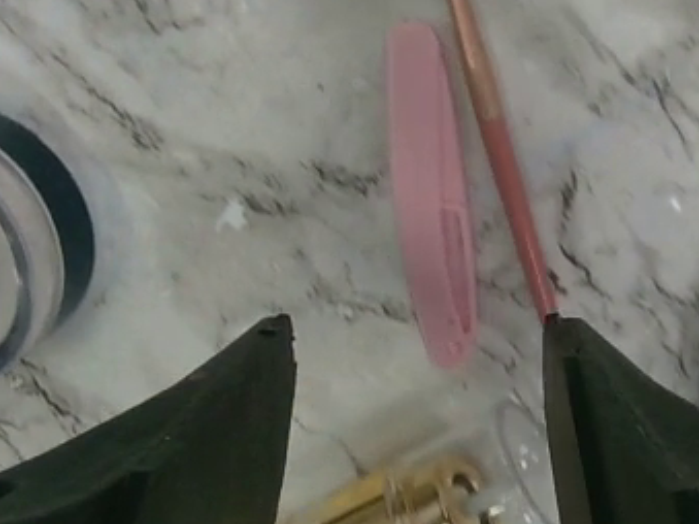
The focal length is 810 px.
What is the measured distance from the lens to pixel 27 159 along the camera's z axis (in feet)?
0.63

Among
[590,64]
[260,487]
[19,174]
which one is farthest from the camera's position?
[19,174]

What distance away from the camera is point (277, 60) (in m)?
0.18

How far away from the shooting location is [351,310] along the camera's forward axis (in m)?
0.20

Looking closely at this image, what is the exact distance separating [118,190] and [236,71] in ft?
0.14

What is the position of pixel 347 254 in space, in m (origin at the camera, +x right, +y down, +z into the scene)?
(0.000, -0.002, 0.194)

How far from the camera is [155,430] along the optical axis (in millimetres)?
97

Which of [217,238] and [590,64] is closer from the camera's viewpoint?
[590,64]

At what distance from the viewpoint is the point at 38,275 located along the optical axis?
190 mm

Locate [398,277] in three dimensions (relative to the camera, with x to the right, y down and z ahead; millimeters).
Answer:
(12, 4, 193)

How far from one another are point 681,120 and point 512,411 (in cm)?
8.1

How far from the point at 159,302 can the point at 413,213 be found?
0.07 m

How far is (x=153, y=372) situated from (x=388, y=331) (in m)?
0.06

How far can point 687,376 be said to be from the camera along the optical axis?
0.18 m

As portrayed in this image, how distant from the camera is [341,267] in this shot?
0.20 metres

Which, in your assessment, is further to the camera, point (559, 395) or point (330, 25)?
point (330, 25)

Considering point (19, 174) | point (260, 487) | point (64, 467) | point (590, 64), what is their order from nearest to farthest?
point (64, 467)
point (260, 487)
point (590, 64)
point (19, 174)

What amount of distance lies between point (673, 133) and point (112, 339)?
147mm

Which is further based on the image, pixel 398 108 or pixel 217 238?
pixel 217 238

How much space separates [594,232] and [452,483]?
0.07 m

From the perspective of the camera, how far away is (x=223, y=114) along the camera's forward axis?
18.9 centimetres

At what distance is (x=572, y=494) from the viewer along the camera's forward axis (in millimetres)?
119

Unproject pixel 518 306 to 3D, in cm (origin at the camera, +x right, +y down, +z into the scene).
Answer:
(4.0, 1.0, 18.9)
